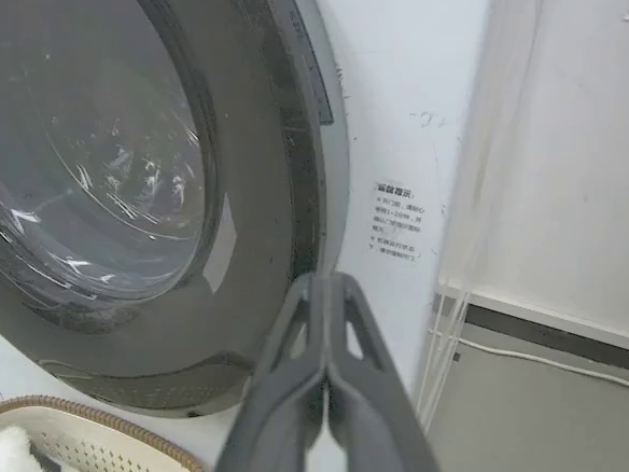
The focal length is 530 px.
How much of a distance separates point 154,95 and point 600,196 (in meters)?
0.645

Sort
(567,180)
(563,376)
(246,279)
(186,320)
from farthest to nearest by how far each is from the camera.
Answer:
(563,376)
(567,180)
(186,320)
(246,279)

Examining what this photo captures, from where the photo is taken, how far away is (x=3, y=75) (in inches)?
17.78

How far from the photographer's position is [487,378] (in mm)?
844

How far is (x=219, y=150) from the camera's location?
30.2 cm

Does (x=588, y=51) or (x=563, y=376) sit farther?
(x=563, y=376)

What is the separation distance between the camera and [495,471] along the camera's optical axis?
0.697 m

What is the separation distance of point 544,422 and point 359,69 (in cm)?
68.7

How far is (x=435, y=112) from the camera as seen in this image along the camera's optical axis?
0.274 meters

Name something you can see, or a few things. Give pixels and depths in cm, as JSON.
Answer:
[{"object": "washing machine", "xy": [404, 39], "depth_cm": 26.5}]

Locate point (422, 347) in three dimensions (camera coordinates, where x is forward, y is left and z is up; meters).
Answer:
(0.350, -0.072, -0.074)

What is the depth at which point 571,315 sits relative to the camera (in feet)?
2.809

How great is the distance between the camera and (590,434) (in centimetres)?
75.2

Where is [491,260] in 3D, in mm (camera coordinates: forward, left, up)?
(874, -293, -40)

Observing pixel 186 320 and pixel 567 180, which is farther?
pixel 567 180

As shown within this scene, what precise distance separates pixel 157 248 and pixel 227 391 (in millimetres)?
153

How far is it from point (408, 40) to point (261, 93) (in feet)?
0.255

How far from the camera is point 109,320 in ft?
1.445
